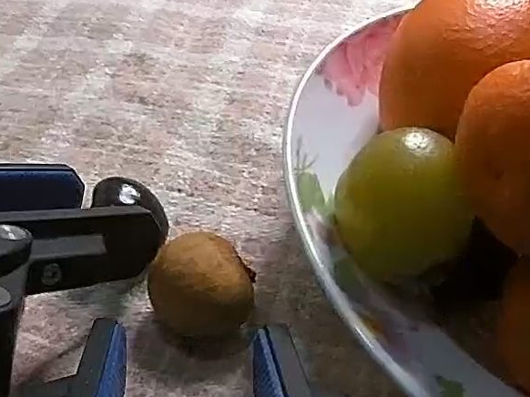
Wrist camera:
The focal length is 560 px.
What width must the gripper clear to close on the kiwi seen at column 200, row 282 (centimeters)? 2.5 centimeters
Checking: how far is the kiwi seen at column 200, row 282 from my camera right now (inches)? 5.1 inches
